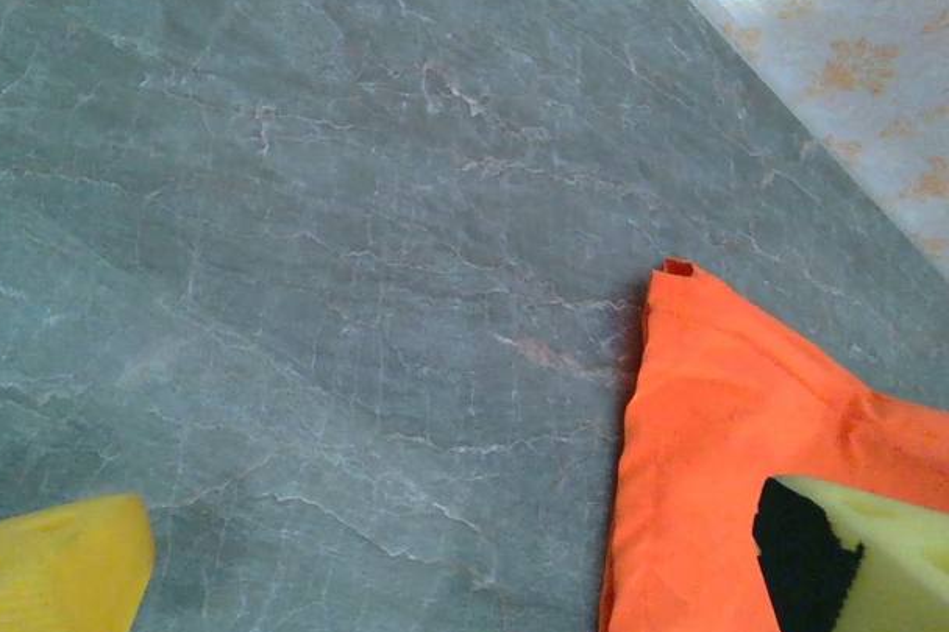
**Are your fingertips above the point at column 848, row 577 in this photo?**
yes

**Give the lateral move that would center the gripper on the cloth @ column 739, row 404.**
right by 15.6 centimetres

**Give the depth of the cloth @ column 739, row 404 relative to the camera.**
32.9 centimetres

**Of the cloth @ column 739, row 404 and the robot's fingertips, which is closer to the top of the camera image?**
the cloth @ column 739, row 404

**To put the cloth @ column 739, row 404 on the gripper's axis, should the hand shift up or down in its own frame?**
down

